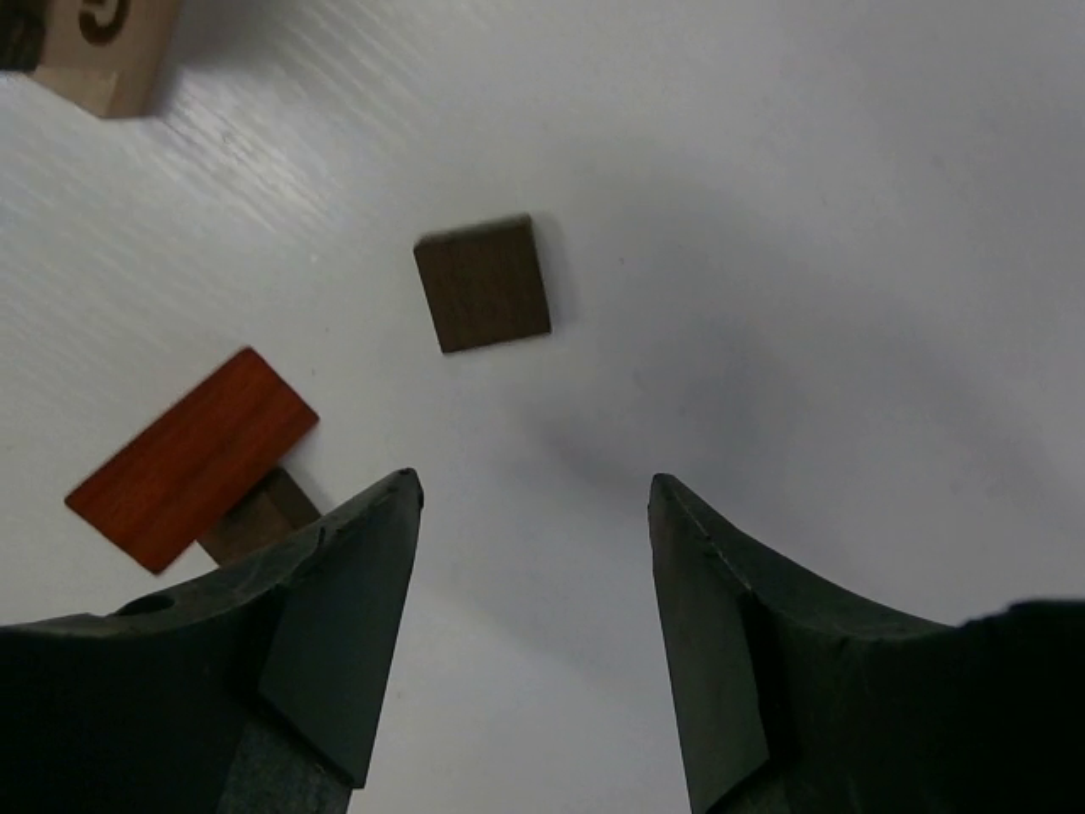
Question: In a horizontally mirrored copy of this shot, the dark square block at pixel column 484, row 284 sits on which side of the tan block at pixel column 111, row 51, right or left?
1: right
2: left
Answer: 2

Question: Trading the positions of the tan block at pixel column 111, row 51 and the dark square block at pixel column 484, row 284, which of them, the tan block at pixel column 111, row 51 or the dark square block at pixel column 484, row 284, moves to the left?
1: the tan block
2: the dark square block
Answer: 2

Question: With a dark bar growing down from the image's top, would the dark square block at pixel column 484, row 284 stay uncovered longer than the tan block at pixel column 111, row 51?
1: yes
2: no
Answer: 1

